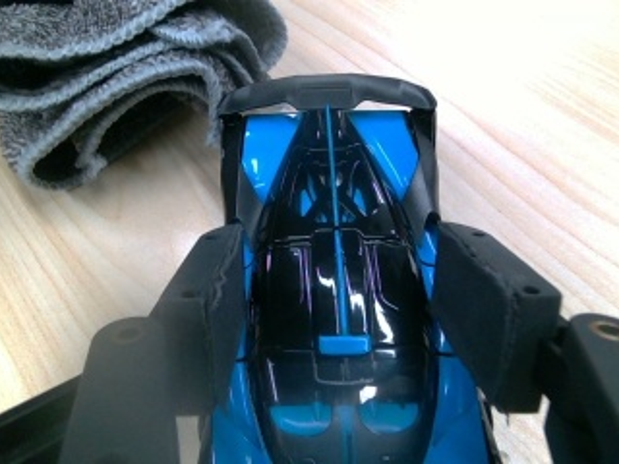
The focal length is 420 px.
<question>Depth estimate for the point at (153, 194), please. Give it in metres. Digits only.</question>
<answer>0.154</answer>
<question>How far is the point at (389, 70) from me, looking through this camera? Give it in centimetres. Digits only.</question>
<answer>18.7</answer>
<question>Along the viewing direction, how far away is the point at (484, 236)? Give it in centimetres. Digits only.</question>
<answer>8.6</answer>
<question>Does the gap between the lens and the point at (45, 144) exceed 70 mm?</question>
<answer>yes</answer>
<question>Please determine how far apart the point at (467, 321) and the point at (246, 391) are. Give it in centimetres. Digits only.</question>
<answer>4.5</answer>
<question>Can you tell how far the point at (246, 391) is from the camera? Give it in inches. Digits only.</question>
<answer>3.3</answer>
